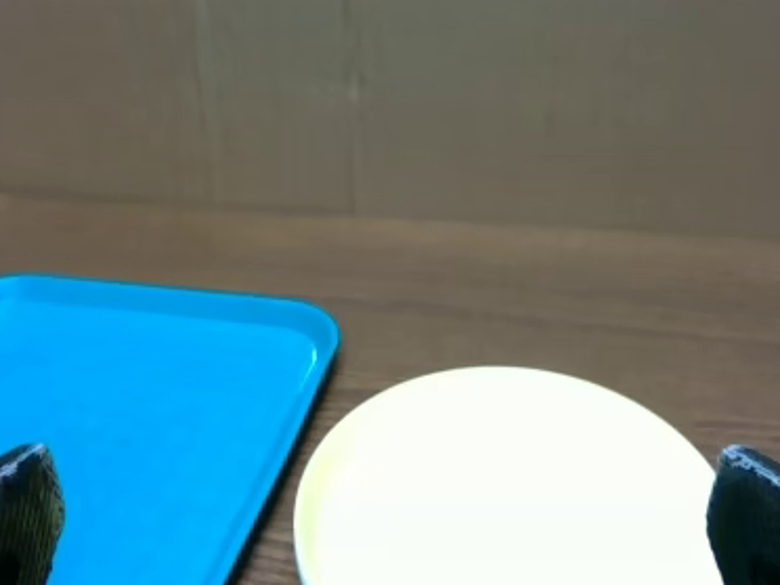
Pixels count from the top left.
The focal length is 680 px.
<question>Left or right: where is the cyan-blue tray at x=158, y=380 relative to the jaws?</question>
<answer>left</answer>
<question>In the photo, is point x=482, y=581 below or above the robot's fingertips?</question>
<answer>below</answer>
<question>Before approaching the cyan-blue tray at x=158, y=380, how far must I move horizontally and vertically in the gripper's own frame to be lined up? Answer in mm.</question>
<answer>left by 138 mm, down by 182 mm</answer>
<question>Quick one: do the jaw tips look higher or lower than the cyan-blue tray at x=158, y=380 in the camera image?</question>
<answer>lower</answer>
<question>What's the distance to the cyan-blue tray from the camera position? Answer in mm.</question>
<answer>about 412 mm</answer>
